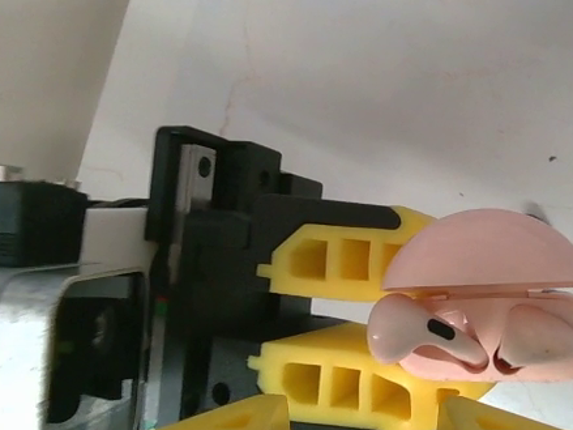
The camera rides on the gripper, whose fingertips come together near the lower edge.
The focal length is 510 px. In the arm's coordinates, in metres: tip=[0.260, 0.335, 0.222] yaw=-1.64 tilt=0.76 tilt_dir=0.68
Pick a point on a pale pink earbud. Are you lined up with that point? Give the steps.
Pale pink earbud: at (401, 327)
Going straight down, the gripper lands at: (425, 391)
Offset right in the image: about -0.001 m
Offset up in the image: about 0.015 m
Image right, in the arm's axes = (cos(yaw), sin(yaw)) = (cos(-1.64), sin(-1.64)) = (-0.069, -0.998)
Image up, in the arm's axes = (-sin(yaw), cos(yaw)) = (0.998, -0.069)
Move = offset right * image right + offset up * image up = -0.001 * (-0.069, -0.998) + 0.015 * (0.998, -0.069) = (0.015, 0.000) m
Goal = tip + move = (0.260, 0.335) + (0.015, 0.000) = (0.275, 0.335) m
Distance to move = sqrt(0.015^2 + 0.000^2) = 0.015 m
Lined up (within 0.02 m)? 0.015 < 0.02, so yes
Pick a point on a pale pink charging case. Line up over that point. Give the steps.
Pale pink charging case: at (482, 271)
Going straight down, the gripper lands at: (425, 391)
Offset right in the image: about 0.015 m
Offset up in the image: about 0.027 m
Image right, in the arm's axes = (cos(yaw), sin(yaw)) = (cos(-1.64), sin(-1.64)) = (-0.069, -0.998)
Image up, in the arm's axes = (-sin(yaw), cos(yaw)) = (0.998, -0.069)
Move = offset right * image right + offset up * image up = 0.015 * (-0.069, -0.998) + 0.027 * (0.998, -0.069) = (0.026, -0.017) m
Goal = tip + move = (0.260, 0.335) + (0.026, -0.017) = (0.286, 0.318) m
Distance to move = sqrt(0.026^2 + (-0.017)^2) = 0.031 m
Lined up to begin with (within 0.02 m)? 0.031 >= 0.02, so no
